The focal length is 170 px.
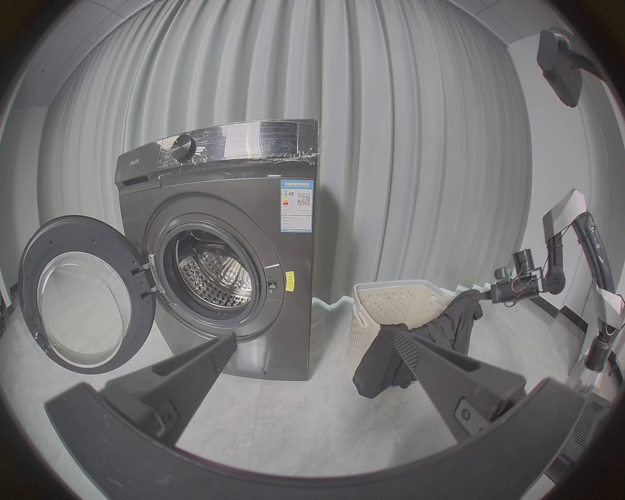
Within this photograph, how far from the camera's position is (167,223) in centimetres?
36.6

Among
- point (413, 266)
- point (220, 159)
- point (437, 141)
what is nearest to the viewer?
point (220, 159)

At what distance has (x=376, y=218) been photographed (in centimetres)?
92.4

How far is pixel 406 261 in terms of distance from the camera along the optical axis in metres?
1.06

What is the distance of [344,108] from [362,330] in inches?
40.21

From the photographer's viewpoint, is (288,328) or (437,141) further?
(437,141)

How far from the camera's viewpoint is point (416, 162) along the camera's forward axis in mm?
797

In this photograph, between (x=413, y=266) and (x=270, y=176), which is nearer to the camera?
(x=270, y=176)

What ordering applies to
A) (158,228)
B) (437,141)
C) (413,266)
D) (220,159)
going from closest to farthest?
(220,159), (158,228), (437,141), (413,266)

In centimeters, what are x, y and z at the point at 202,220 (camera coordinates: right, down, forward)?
(-26.7, -7.2, 36.8)

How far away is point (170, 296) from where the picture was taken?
44.4 centimetres

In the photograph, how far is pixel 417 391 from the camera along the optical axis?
495 millimetres

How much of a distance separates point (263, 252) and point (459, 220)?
4.211 ft

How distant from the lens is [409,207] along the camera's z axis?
0.89 metres

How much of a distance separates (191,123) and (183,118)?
0.301ft

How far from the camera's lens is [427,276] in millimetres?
1093

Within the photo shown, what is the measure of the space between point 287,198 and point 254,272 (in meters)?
0.20

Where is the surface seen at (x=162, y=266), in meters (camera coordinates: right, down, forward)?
(-0.444, 0.050, 0.402)

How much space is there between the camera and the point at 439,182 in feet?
2.73

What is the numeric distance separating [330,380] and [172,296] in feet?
2.22

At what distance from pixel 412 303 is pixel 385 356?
0.41 m

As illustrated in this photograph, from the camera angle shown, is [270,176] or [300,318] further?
[300,318]

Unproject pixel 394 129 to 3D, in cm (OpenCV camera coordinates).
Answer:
(47.0, -68.2, 77.2)
